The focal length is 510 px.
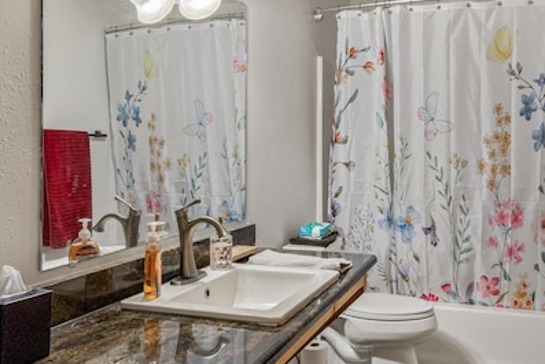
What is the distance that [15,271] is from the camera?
1.17 meters

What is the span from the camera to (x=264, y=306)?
1.74m

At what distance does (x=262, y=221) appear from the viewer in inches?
96.7

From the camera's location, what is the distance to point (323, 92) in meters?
3.15

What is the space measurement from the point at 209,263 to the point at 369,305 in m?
1.02

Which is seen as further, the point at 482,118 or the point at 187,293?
the point at 482,118

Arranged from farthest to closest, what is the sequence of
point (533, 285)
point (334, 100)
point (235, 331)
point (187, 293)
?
point (334, 100) → point (533, 285) → point (187, 293) → point (235, 331)

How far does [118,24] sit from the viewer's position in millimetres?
1575

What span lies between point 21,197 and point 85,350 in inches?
15.4

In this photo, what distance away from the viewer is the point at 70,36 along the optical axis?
1406 mm

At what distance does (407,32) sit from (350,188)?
3.10 feet

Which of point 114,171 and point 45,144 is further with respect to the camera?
point 114,171

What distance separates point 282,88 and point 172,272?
4.03 feet

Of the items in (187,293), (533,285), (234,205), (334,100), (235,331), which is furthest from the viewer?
(334,100)

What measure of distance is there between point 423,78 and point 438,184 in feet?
1.95

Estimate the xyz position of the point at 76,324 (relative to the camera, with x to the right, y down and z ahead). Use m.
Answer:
(-0.47, 0.35, 1.35)

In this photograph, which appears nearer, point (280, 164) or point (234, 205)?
point (234, 205)

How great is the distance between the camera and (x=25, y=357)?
1.10 meters

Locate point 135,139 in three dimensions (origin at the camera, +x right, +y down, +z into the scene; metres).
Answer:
(-0.42, -0.14, 1.66)

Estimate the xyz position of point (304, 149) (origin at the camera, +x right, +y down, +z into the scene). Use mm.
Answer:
(186, -190, 2926)

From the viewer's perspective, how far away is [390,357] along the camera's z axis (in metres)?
2.53

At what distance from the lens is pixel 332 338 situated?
272cm

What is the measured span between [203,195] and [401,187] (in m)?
1.29
